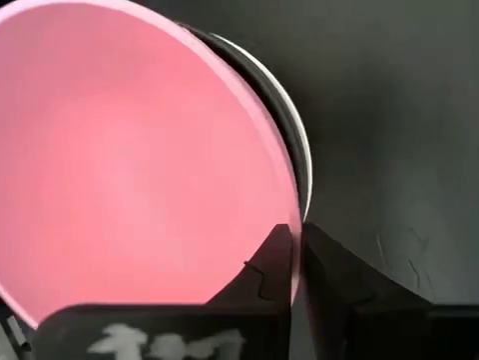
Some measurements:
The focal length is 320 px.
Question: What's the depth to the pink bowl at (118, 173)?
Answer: The photo places the pink bowl at a depth of 16.7 centimeters.

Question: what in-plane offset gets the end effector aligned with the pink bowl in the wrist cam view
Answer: The in-plane displacement between the gripper axis and the pink bowl amounts to 8.6 centimeters to the left and 0.1 centimeters up.

